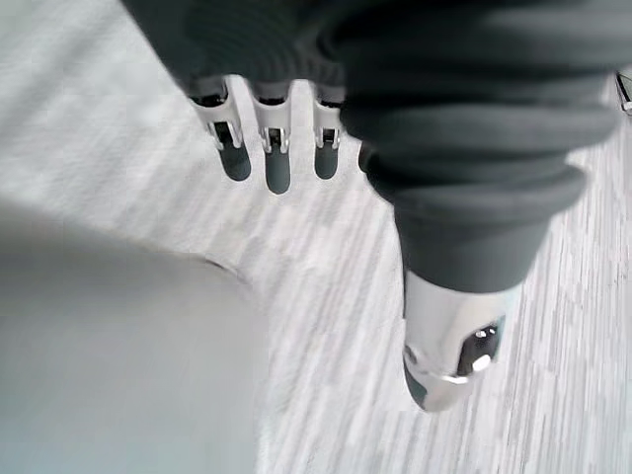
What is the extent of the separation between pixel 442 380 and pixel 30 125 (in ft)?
2.143

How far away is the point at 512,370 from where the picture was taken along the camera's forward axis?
1.005 metres

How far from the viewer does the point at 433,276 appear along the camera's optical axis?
0.069 meters

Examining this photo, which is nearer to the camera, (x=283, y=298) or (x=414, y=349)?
(x=414, y=349)

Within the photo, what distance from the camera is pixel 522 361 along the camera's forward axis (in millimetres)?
1038

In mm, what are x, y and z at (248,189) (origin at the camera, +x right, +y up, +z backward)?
(-156, 117, -621)

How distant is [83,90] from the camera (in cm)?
49.7

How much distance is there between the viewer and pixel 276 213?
0.650 m

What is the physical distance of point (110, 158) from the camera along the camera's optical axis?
505mm

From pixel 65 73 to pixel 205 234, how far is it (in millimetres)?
339

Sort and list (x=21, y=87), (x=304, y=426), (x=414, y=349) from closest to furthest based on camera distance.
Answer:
(x=414, y=349) < (x=21, y=87) < (x=304, y=426)

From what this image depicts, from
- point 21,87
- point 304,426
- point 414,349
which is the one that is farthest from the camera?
point 304,426

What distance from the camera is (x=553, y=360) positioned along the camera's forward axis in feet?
3.710

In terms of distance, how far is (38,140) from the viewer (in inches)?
18.12

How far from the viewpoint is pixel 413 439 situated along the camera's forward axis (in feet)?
2.654

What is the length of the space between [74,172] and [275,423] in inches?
22.92

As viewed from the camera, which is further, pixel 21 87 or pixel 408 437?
pixel 408 437

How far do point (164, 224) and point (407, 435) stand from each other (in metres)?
0.795

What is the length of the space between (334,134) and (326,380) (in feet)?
2.124

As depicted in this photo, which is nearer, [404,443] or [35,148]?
[35,148]

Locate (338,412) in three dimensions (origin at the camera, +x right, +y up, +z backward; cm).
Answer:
(3.5, -39.1, -70.0)

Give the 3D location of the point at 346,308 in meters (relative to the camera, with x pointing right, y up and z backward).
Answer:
(0.056, -0.154, -0.726)

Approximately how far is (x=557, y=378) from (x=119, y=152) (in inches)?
60.77
